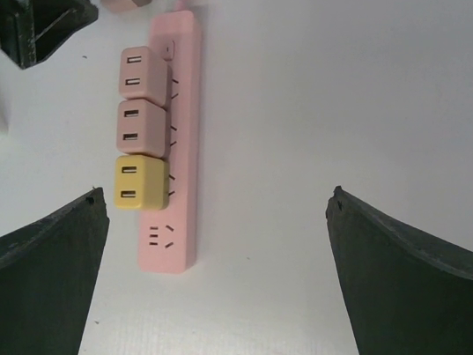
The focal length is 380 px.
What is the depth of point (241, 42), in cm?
35.2
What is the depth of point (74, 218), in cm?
11.4
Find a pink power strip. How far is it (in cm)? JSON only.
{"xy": [175, 38], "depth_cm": 34.0}
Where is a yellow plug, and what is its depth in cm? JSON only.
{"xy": [142, 176], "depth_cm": 27.7}
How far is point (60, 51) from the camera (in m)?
0.407
